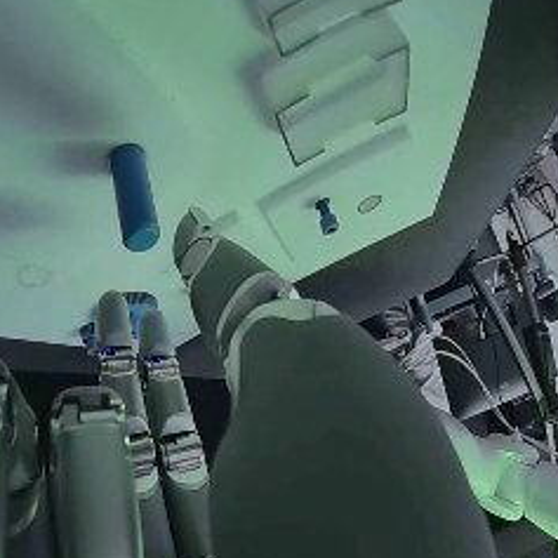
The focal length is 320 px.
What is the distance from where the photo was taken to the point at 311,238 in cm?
29.2

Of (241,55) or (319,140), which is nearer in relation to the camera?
(241,55)

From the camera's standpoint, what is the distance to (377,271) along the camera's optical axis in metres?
0.466

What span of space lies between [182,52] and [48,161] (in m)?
0.073

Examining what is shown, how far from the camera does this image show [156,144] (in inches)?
5.93

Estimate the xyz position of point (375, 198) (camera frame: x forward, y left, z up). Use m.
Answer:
(0.266, -0.081, 0.056)

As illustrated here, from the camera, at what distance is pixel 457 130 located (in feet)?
0.758

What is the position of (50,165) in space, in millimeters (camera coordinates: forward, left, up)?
(126, 105, 50)

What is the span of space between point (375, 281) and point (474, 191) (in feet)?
0.662

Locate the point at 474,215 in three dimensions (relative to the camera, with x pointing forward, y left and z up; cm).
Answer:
(40.2, -26.7, 8.2)

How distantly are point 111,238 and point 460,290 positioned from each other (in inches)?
55.90

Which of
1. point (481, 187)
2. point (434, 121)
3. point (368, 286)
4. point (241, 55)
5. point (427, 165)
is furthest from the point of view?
point (368, 286)

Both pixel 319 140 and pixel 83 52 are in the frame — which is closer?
pixel 83 52

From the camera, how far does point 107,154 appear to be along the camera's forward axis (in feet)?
0.459

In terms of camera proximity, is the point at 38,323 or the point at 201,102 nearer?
the point at 201,102

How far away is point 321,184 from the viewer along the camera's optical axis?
0.736 feet

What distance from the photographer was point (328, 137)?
0.168 metres

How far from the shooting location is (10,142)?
105 millimetres

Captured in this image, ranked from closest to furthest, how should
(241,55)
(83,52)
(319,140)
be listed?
(83,52)
(241,55)
(319,140)

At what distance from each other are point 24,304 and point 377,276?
448 mm

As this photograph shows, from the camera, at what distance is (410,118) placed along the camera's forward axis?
202 mm

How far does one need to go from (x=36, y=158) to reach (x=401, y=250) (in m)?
0.408

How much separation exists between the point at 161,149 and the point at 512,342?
0.758 meters
